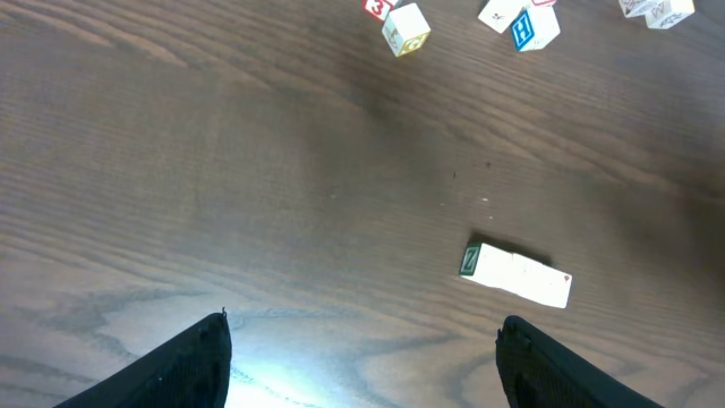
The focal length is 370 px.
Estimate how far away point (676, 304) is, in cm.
37.4
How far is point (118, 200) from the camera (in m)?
0.290
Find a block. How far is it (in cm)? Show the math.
Location: (406, 30)
Endpoints: (385, 39), (425, 19)
Size in pixels = √((425 - 385)² + (39 - 19)²) = 45 px
True size ≈ 4.0 cm
Depth = focal length × true size / size in pixels = 370 × 4.0 / 45 = 32.9 cm
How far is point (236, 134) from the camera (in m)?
0.315
